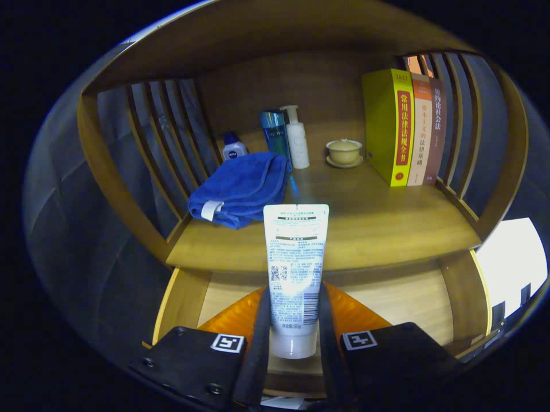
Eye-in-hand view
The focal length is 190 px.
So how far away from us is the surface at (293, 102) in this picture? Maybe 42.3 centimetres.
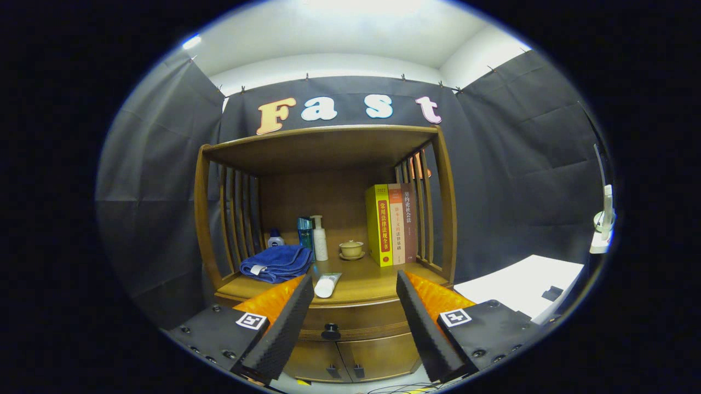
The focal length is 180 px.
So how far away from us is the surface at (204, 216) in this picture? Maybe 33.5 centimetres.
